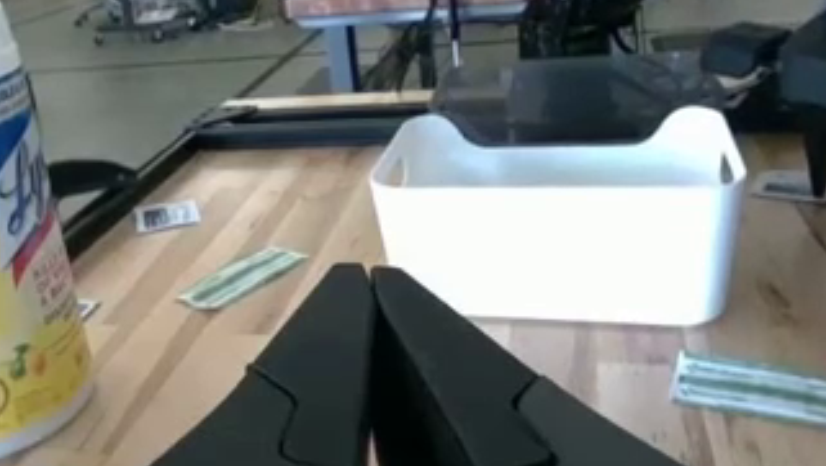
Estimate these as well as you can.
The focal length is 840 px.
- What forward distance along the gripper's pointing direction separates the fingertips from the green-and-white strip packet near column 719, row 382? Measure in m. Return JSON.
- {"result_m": 0.230}
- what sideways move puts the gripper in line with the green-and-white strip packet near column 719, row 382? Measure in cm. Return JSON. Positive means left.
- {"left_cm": -18.0}
